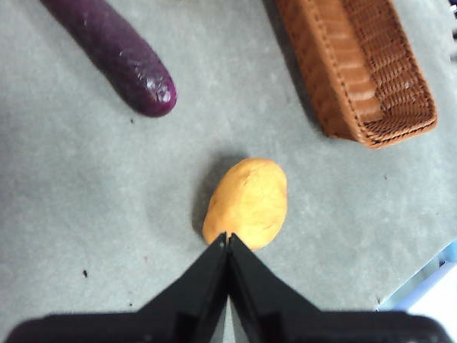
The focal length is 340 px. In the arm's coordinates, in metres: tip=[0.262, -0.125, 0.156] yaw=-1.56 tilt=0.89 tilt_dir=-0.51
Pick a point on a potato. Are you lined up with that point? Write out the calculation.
Potato: at (248, 201)
Spot straight below the gripper: (121, 276)
Error right in the picture ≈ 0.075 m
Error up in the picture ≈ 0.053 m
Picture right, in the arm's axes = (cos(yaw), sin(yaw)) = (cos(-1.56), sin(-1.56)) = (0.011, -1.000)
Picture up, in the arm's axes = (-sin(yaw), cos(yaw)) = (1.000, 0.011)
Move = error right * picture right + error up * picture up = 0.075 * (0.011, -1.000) + 0.053 * (1.000, 0.011) = (0.054, -0.074) m
New position = tip + move = (0.262, -0.125) + (0.054, -0.074) = (0.316, -0.199) m
Length of the move = sqrt(0.054^2 + (-0.074)^2) = 0.092 m
Lined up (within 0.02 m)? 0.092 >= 0.02, so no
